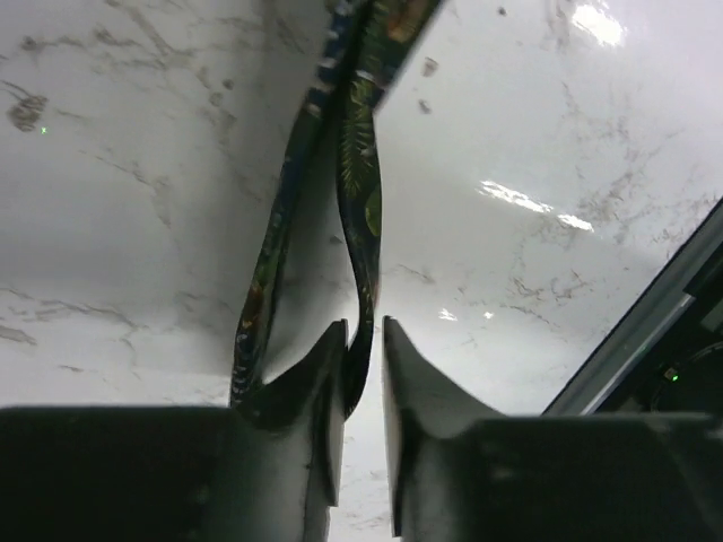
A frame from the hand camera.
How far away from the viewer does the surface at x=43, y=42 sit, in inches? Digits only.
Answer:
4.1
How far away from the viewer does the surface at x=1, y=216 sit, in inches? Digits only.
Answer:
4.8
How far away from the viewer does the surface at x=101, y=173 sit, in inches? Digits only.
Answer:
4.8
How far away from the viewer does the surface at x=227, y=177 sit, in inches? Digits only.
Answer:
5.3
